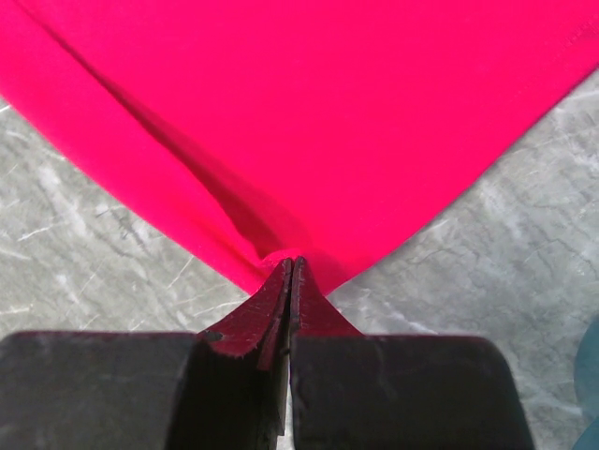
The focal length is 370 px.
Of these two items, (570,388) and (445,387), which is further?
(570,388)

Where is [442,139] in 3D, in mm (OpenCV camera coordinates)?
(59, -36, 159)

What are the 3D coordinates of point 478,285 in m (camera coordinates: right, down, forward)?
(0.081, 0.030, 0.174)

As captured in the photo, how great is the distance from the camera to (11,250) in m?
0.249

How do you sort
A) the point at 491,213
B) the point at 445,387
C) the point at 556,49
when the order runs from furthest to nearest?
the point at 491,213
the point at 556,49
the point at 445,387

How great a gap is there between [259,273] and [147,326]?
3.85 inches

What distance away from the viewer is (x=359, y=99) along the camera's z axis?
0.530 feet

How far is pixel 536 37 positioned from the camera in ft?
0.463

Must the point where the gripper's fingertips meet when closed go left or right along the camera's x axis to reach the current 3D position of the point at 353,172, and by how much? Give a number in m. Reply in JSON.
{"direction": "right", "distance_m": 0.027}

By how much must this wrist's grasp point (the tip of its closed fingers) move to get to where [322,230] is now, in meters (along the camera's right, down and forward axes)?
(0.013, -0.015, 0.033)

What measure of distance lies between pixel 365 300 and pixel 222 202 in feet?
0.292

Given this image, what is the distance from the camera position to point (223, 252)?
19.0 centimetres

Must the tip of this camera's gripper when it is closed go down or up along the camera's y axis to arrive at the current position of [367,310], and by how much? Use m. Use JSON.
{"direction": "down", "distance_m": 0.027}

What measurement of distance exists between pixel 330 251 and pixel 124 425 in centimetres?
15.7

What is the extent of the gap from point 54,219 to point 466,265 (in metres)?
0.244

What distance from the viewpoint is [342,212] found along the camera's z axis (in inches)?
6.99

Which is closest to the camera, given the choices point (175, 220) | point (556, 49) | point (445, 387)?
point (445, 387)

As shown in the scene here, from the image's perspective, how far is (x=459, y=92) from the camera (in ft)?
0.500

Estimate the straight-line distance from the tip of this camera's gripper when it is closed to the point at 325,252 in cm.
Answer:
3.8

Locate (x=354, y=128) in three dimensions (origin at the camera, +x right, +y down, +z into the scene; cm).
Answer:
(2.1, -4.2, 16.6)

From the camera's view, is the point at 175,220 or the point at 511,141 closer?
the point at 511,141

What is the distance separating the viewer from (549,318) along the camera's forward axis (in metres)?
0.169

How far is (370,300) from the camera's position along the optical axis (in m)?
0.190

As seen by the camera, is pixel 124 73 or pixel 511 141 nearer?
pixel 511 141

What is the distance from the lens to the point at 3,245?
250 millimetres

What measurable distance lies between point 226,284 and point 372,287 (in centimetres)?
8.2

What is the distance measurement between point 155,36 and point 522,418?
0.203 m
